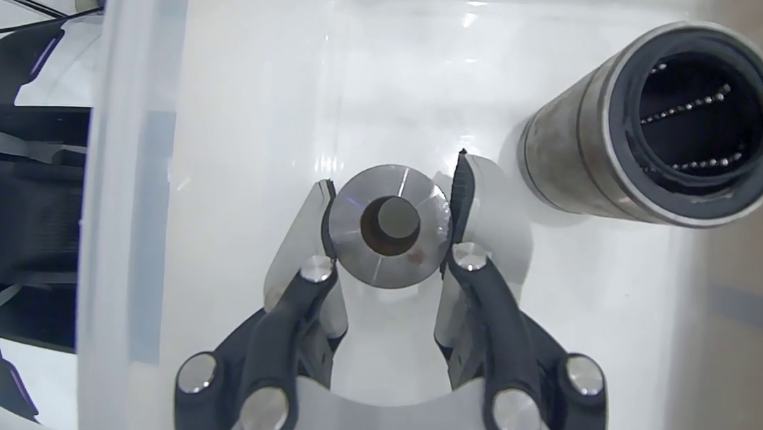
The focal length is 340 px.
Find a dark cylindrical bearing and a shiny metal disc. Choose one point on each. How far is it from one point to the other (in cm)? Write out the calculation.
Dark cylindrical bearing: at (678, 130), depth ≈ 9.2 cm
Shiny metal disc: at (388, 220), depth ≈ 9.9 cm
Difference in the image plane ≈ 8.9 cm
Depth difference = 9.9 − 9.2 = 0.7 cm
Total distance = √(difference in the image plane² + depth difference²) = √(8.9² + 0.7²) = 8.9 cm
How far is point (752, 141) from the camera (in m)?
0.078
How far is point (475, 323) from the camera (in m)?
0.078
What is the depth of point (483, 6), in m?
0.152
